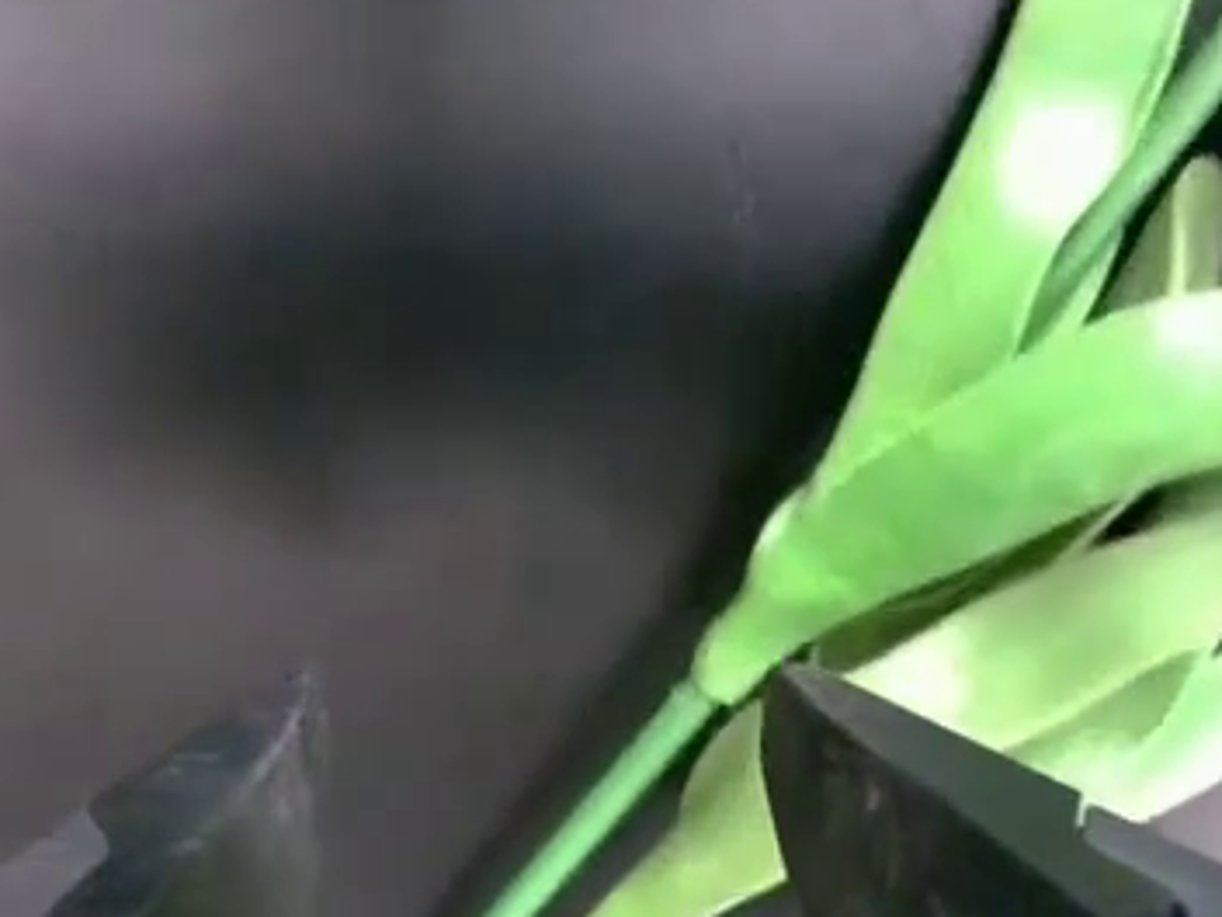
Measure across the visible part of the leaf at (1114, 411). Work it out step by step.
Physical span ≈ 1.6 cm
Edges: (1081, 332), (1148, 489)
Span in pixels = √((1148 − 1081)² + (489 − 332)²) = 171 px
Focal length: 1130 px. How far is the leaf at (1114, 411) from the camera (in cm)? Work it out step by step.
Distance = focal length × physical span ÷ span in pixels = 1130 × 1.6 ÷ 171 = 10.6 cm
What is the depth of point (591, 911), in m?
0.149
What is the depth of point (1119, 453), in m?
0.103
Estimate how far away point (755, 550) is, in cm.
12.6
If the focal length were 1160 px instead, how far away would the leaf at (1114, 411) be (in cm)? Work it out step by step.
Distance = focal length × physical span ÷ span in pixels = 1160 × 1.6 ÷ 171 = 10.9 cm
